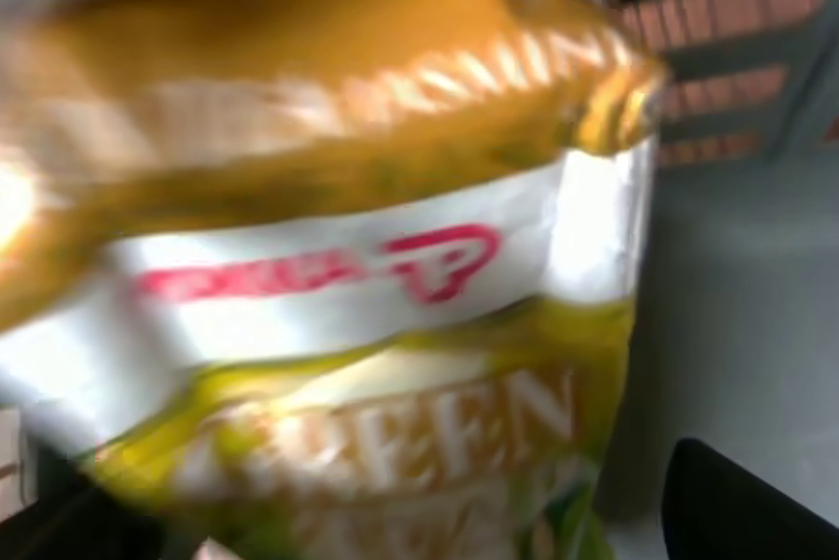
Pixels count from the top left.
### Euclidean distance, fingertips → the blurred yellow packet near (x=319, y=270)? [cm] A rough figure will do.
6cm in a straight line.

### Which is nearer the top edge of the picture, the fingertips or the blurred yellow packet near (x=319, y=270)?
The blurred yellow packet near (x=319, y=270) is closer to the top edge than the fingertips.

